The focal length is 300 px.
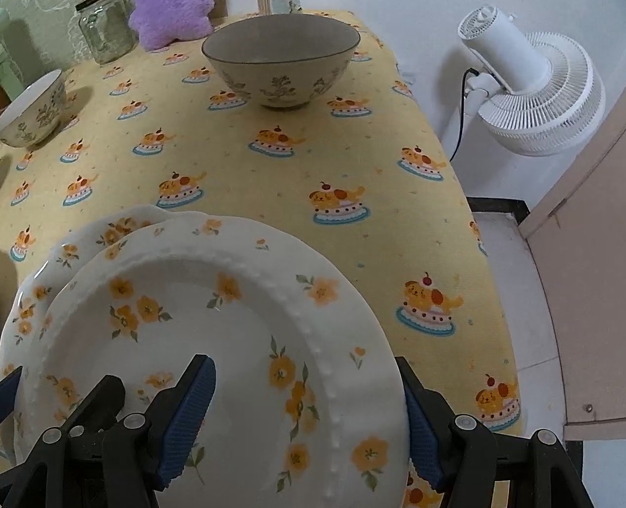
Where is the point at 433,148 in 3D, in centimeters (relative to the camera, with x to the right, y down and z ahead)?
(10.3, -9.2, 23.5)

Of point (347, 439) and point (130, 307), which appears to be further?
point (130, 307)

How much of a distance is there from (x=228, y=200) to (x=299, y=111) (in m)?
0.113

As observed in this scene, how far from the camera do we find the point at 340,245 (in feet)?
0.615

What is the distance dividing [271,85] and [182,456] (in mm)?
223

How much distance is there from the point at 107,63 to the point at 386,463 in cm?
61.2

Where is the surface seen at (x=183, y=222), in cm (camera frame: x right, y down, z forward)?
(-6.5, -1.7, 14.3)

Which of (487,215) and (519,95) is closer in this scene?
(519,95)

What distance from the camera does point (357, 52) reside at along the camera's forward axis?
315 millimetres

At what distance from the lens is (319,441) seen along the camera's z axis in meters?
0.086

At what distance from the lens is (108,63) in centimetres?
35.3

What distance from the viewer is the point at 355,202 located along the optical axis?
203 mm

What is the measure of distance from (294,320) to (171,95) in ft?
0.976

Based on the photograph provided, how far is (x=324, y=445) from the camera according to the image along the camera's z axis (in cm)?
8.3

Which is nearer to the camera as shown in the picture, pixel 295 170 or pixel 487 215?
pixel 295 170

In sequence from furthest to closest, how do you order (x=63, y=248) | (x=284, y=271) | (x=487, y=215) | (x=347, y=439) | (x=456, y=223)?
(x=487, y=215)
(x=456, y=223)
(x=63, y=248)
(x=284, y=271)
(x=347, y=439)

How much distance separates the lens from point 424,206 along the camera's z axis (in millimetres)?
203

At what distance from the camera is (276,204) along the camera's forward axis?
20.1cm

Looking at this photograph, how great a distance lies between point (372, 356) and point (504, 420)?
4.86 inches

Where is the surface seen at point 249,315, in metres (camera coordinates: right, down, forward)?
(-0.027, 0.026, 0.125)

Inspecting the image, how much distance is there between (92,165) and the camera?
0.751ft

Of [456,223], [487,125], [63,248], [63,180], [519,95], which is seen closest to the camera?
[63,248]

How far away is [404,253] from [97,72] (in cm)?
53.6
